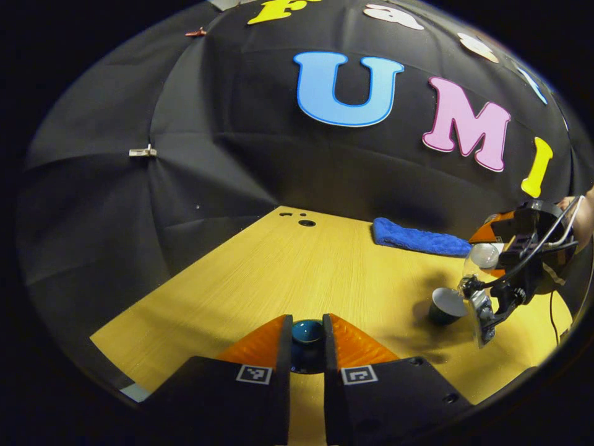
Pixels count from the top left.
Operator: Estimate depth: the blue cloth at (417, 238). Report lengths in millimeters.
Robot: 589 mm
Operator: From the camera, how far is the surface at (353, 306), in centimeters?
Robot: 29.0 cm
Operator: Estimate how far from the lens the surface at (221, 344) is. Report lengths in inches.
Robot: 7.5 in
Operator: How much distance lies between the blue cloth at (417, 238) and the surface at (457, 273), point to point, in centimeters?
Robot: 21.9 cm
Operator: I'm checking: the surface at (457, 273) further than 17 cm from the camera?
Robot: yes
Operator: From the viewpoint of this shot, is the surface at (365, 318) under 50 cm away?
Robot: yes
